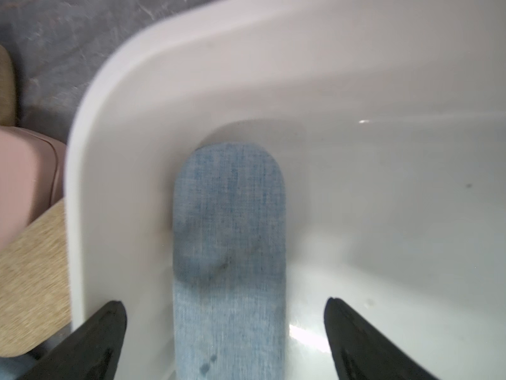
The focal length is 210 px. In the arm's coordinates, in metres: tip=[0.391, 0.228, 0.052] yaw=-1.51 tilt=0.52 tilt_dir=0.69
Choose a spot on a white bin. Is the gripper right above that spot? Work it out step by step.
White bin: at (392, 205)
Spot straight below the gripper: (231, 301)
Offset right in the picture ~ 0.074 m
Offset up in the picture ~ 0.044 m
Picture right, in the arm's axes = (cos(yaw), sin(yaw)) = (cos(-1.51), sin(-1.51)) = (0.061, -0.998)
Picture up, in the arm's axes = (-sin(yaw), cos(yaw)) = (0.998, 0.061)
Move = offset right * picture right + offset up * picture up = 0.074 * (0.061, -0.998) + 0.044 * (0.998, 0.061) = (0.048, -0.071) m
Goal = tip + move = (0.391, 0.228) + (0.048, -0.071) = (0.439, 0.157) m
Distance to move = sqrt(0.048**2 + (-0.071)**2) = 0.086 m
Lined up (within 0.02 m)? 0.086 >= 0.02, so no
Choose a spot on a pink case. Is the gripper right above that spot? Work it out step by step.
Pink case: at (21, 159)
Spot straight below the gripper: (231, 301)
Offset right in the picture ~ -0.159 m
Offset up in the picture ~ 0.068 m
Picture right, in the arm's axes = (cos(yaw), sin(yaw)) = (cos(-1.51), sin(-1.51)) = (0.061, -0.998)
Picture up, in the arm's axes = (-sin(yaw), cos(yaw)) = (0.998, 0.061)
Move = offset right * picture right + offset up * picture up = -0.159 * (0.061, -0.998) + 0.068 * (0.998, 0.061) = (0.058, 0.163) m
Goal = tip + move = (0.391, 0.228) + (0.058, 0.163) = (0.449, 0.391) m
Distance to move = sqrt(0.058**2 + 0.163**2) = 0.173 m
Lined up (within 0.02 m)? 0.173 >= 0.02, so no
